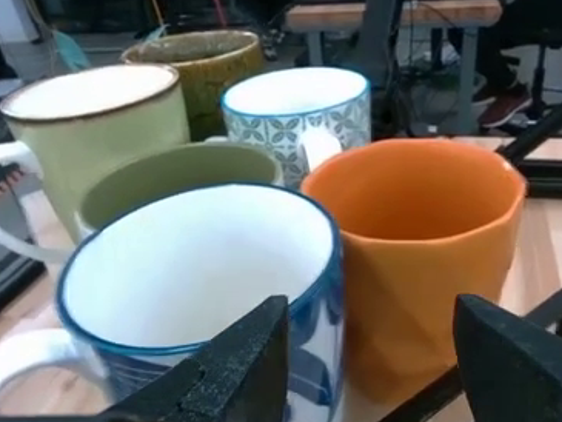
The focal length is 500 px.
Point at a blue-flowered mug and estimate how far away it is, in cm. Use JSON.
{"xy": [288, 103], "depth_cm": 27.0}
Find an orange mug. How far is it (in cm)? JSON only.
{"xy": [422, 196], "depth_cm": 23.9}
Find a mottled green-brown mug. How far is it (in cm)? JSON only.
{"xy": [217, 71], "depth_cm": 33.1}
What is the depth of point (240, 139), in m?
0.27
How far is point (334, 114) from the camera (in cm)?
25.6
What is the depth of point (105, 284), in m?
0.16
